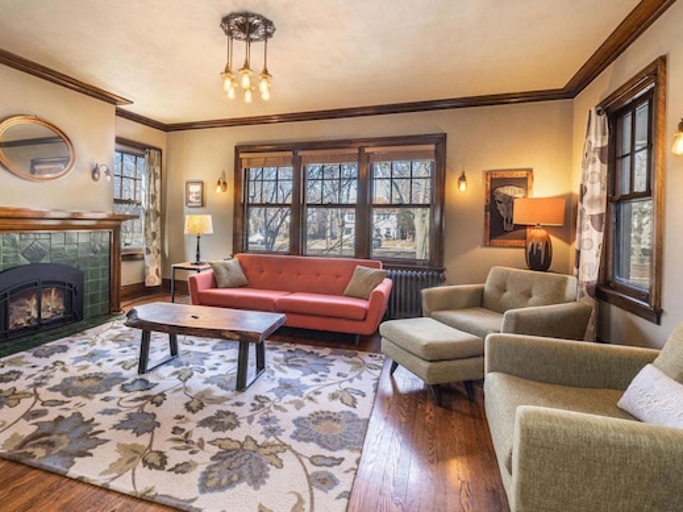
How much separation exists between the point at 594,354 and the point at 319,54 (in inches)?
118

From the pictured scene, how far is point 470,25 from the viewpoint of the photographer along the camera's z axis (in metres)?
3.02

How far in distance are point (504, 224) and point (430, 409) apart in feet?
9.00

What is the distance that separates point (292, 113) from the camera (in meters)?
5.20

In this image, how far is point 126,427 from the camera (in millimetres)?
2193

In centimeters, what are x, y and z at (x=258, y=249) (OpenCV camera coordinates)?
(-120, -10, 564)

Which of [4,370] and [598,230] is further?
[598,230]

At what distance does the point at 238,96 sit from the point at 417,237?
2742 millimetres

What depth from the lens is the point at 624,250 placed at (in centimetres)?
347

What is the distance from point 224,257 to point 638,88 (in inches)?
192

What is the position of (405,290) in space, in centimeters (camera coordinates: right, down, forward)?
(76, 41, 489)

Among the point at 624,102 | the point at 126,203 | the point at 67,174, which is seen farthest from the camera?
the point at 126,203

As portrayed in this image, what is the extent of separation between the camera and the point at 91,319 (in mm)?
4402

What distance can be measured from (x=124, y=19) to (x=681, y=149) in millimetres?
3673

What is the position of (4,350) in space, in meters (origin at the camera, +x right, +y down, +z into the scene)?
(-2.95, 0.83, 3.26)

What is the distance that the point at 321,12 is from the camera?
9.18ft

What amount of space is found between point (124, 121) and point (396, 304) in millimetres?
4341

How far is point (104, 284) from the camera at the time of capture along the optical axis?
15.1 ft

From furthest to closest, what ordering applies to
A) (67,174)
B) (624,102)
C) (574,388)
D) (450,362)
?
(67,174), (624,102), (450,362), (574,388)

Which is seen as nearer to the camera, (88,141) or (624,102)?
(624,102)

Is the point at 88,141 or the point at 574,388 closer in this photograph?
the point at 574,388

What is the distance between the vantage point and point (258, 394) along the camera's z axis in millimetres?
2722

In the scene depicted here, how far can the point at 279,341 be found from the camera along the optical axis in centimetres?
397
